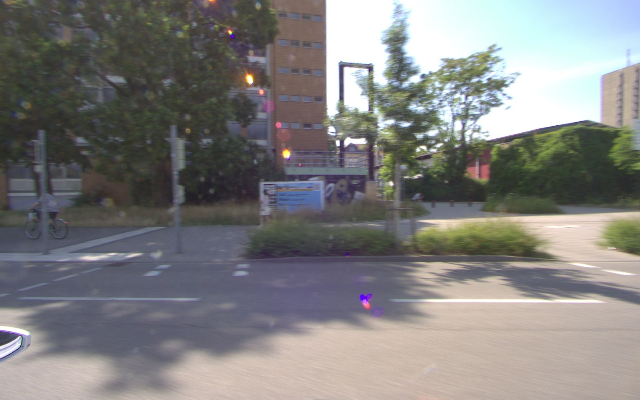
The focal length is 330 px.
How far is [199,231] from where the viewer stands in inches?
528

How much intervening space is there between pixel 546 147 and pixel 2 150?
37.5 metres

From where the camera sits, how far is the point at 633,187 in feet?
88.0

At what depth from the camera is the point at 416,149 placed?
28.9 feet

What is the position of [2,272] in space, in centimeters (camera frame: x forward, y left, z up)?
(732, 710, -143)

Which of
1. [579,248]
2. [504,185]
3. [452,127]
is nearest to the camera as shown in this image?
[452,127]

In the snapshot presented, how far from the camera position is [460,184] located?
134ft

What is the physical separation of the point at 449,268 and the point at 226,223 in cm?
1096

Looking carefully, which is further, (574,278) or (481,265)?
(481,265)

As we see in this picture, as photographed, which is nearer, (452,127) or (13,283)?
(13,283)

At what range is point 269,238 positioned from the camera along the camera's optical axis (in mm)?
8338

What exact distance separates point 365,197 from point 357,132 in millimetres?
10472

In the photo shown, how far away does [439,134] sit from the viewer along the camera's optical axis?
8.65m

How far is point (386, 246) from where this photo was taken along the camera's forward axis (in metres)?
8.38

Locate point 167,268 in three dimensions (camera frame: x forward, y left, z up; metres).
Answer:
(7.53, 3.51, -1.38)

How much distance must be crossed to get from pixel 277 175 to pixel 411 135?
21014 millimetres

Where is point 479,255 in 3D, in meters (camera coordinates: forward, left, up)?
(8.04, -3.90, -1.17)

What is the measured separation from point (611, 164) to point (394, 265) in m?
26.8

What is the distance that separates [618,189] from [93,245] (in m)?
35.5

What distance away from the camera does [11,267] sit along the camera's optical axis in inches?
307

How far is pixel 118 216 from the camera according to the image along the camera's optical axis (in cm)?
1633

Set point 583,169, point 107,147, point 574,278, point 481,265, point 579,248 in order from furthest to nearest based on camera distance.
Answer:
point 583,169
point 107,147
point 579,248
point 481,265
point 574,278

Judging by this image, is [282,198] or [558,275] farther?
[282,198]
